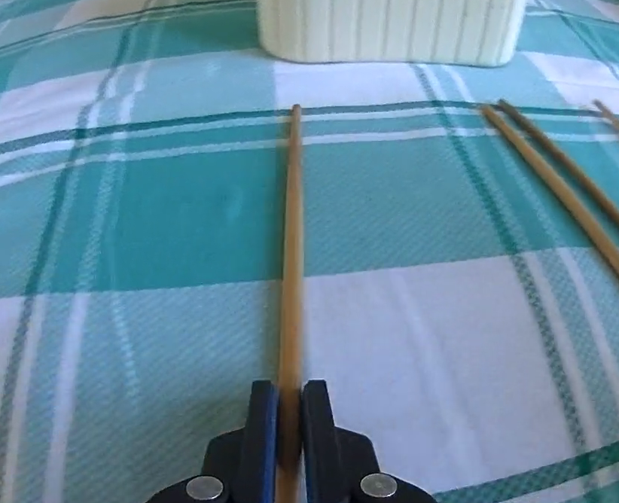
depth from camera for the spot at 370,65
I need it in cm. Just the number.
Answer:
24.7
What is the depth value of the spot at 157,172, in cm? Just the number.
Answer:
18.7
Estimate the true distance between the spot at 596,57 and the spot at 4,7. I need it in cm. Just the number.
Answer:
57.2
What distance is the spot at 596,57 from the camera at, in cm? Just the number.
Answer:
28.9
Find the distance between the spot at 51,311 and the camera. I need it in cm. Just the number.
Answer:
14.2
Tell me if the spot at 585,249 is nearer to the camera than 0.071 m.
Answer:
no
